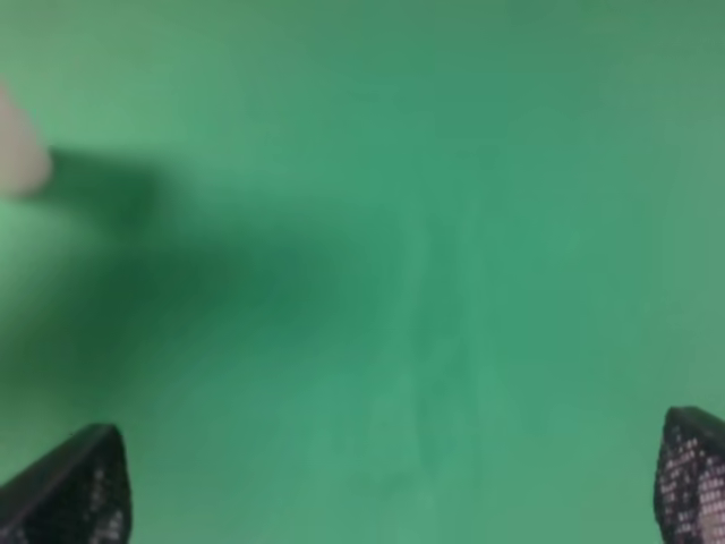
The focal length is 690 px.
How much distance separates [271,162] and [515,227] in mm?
177

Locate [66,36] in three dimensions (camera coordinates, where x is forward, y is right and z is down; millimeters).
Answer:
(580, -248, -197)

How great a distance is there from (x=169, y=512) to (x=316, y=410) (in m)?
0.09

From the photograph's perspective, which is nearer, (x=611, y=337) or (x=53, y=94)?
(x=611, y=337)

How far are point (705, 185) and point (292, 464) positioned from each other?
327 millimetres

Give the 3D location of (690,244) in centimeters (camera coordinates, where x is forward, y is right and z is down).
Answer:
(44.0, 20.6, -1.8)

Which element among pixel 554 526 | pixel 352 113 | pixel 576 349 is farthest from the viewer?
pixel 352 113

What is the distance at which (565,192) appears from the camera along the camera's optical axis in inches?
18.40

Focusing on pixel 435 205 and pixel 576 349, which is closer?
pixel 576 349

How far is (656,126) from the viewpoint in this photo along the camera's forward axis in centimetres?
50.2

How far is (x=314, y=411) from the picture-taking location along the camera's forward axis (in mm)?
382

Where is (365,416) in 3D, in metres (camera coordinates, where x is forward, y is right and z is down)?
(0.379, 0.001, 0.079)

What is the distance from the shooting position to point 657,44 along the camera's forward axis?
555 millimetres

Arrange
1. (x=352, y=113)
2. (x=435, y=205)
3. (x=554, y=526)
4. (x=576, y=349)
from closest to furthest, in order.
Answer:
1. (x=554, y=526)
2. (x=576, y=349)
3. (x=435, y=205)
4. (x=352, y=113)

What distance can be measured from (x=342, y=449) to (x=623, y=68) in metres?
0.37

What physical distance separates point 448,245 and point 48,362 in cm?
25.1

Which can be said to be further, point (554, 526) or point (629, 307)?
point (629, 307)

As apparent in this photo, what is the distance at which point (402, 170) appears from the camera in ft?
1.59

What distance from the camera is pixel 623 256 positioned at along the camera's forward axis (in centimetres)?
43.5

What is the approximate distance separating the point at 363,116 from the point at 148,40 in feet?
0.66

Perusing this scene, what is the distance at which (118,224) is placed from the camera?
18.30 inches

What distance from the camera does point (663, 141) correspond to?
49.2 cm

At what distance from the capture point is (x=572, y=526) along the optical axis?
34.4cm
